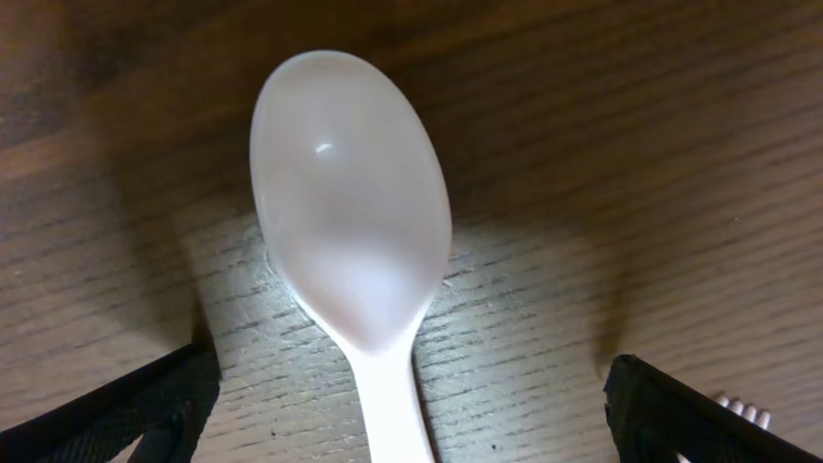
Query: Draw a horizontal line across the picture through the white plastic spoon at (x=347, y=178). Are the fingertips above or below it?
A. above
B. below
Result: B.
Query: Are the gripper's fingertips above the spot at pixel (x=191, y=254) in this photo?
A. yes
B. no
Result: B.
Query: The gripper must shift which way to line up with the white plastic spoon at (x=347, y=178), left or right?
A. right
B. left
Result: B.
